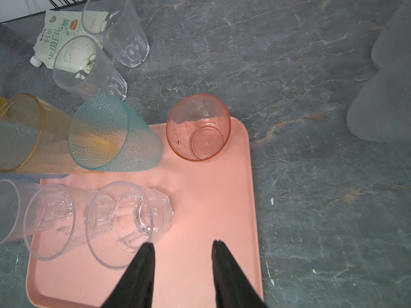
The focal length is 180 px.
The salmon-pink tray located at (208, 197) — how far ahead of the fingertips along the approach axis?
5.3 in.
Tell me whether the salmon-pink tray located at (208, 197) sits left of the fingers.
No.
